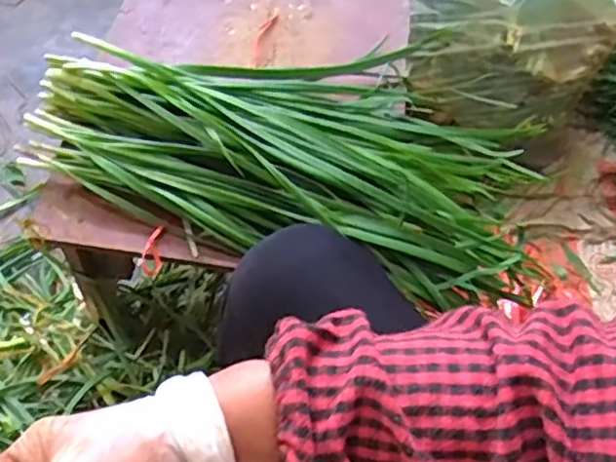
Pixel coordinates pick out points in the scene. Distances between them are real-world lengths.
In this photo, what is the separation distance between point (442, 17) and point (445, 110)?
0.13 m

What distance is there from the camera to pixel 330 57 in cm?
74.7

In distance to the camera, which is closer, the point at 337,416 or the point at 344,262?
the point at 337,416

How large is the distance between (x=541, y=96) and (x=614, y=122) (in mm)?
237

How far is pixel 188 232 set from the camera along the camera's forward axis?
1.891 feet

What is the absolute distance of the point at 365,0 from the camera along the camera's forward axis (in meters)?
0.77

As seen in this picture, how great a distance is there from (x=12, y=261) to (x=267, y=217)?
18.22 inches

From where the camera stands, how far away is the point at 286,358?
0.31m

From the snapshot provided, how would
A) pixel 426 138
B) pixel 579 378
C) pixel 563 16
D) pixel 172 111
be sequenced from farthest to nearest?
pixel 563 16, pixel 426 138, pixel 172 111, pixel 579 378

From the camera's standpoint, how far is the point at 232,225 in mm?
566

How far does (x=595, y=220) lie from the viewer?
104.0cm

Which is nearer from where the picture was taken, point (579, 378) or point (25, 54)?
point (579, 378)

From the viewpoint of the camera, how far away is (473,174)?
2.135 ft

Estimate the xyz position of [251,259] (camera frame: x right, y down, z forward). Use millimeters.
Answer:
(-40, 20, 458)

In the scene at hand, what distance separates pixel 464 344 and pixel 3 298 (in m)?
0.65

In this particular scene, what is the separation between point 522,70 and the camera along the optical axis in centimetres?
94.7

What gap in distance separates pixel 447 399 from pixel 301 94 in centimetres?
39.8

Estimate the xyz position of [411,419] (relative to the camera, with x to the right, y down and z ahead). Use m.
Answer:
(0.049, 0.089, 0.308)

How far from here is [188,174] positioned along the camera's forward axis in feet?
1.86

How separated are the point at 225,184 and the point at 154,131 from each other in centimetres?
8.4

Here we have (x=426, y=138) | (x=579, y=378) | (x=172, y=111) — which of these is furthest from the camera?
(x=426, y=138)

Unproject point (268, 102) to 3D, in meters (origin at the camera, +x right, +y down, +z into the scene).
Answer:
(-0.037, -0.120, 0.608)
